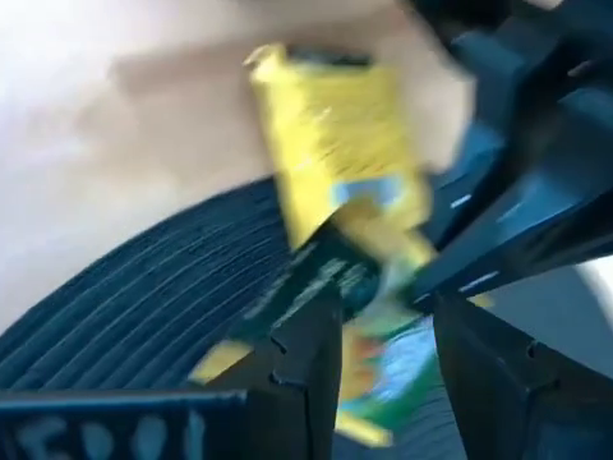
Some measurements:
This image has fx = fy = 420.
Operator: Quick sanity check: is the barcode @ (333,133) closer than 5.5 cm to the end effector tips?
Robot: No
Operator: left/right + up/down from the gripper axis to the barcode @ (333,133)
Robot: Left: 1.9 cm, up: 3.8 cm
